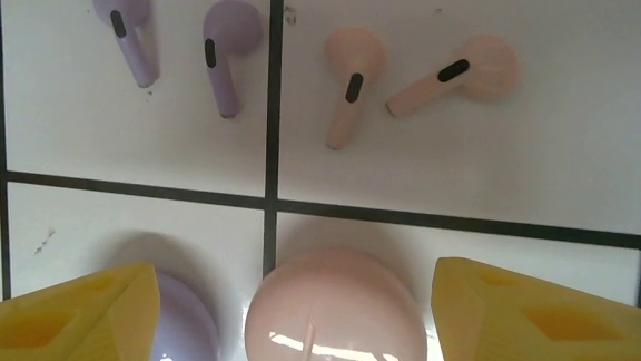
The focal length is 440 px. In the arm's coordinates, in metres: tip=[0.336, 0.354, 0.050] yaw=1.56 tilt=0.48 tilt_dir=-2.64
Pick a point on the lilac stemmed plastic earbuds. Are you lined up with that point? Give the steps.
Lilac stemmed plastic earbuds: at (127, 28)
Going straight down, the gripper lands at: (325, 230)
Gap right in the image ≈ -0.056 m
Gap up in the image ≈ 0.060 m
Image right, in the arm's axes = (cos(yaw), sin(yaw)) = (cos(1.56), sin(1.56)) = (0.011, 1.000)
Image up, in the arm's axes = (-sin(yaw), cos(yaw)) = (-1.000, 0.011)
Move = gap right * image right + gap up * image up = -0.056 * (0.011, 1.000) + 0.060 * (-1.000, 0.011) = (-0.061, -0.055) m
Goal = tip + move = (0.336, 0.354) + (-0.061, -0.055) = (0.275, 0.299) m
Distance to move = sqrt((-0.061)^2 + (-0.055)^2) = 0.082 m
Lined up (within 0.02 m)? 0.082 >= 0.02, so no
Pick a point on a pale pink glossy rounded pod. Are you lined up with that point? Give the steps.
Pale pink glossy rounded pod: at (335, 329)
Going straight down, the gripper lands at: (325, 230)
Gap right in the image ≈ 0.005 m
Gap up in the image ≈ -0.020 m
Image right, in the arm's axes = (cos(yaw), sin(yaw)) = (cos(1.56), sin(1.56)) = (0.011, 1.000)
Image up, in the arm's axes = (-sin(yaw), cos(yaw)) = (-1.000, 0.011)
Move = gap right * image right + gap up * image up = 0.005 * (0.011, 1.000) + (-0.020) * (-1.000, 0.011) = (0.020, 0.005) m
Goal = tip + move = (0.336, 0.354) + (0.020, 0.005) = (0.356, 0.359) m
Distance to move = sqrt(0.020^2 + 0.005^2) = 0.021 m
Lined up (within 0.02 m)? 0.021 >= 0.02, so no
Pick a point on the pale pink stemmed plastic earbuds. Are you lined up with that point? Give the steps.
Pale pink stemmed plastic earbuds: at (354, 77)
Going straight down, the gripper lands at: (325, 230)
Gap right in the image ≈ 0.011 m
Gap up in the image ≈ 0.044 m
Image right, in the arm's axes = (cos(yaw), sin(yaw)) = (cos(1.56), sin(1.56)) = (0.011, 1.000)
Image up, in the arm's axes = (-sin(yaw), cos(yaw)) = (-1.000, 0.011)
Move = gap right * image right + gap up * image up = 0.011 * (0.011, 1.000) + 0.044 * (-1.000, 0.011) = (-0.044, 0.011) m
Goal = tip + move = (0.336, 0.354) + (-0.044, 0.011) = (0.292, 0.365) m
Distance to move = sqrt((-0.044)^2 + 0.011^2) = 0.045 m
Lined up (within 0.02 m)? 0.045 >= 0.02, so no
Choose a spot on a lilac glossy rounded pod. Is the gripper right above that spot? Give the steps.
Lilac glossy rounded pod: at (179, 339)
Going straight down, the gripper lands at: (325, 230)
Gap right in the image ≈ -0.042 m
Gap up in the image ≈ -0.031 m
Image right, in the arm's axes = (cos(yaw), sin(yaw)) = (cos(1.56), sin(1.56)) = (0.011, 1.000)
Image up, in the arm's axes = (-sin(yaw), cos(yaw)) = (-1.000, 0.011)
Move = gap right * image right + gap up * image up = -0.042 * (0.011, 1.000) + (-0.031) * (-1.000, 0.011) = (0.031, -0.042) m
Goal = tip + move = (0.336, 0.354) + (0.031, -0.042) = (0.367, 0.312) m
Distance to move = sqrt(0.031^2 + (-0.042)^2) = 0.052 m
Lined up (within 0.02 m)? 0.052 >= 0.02, so no
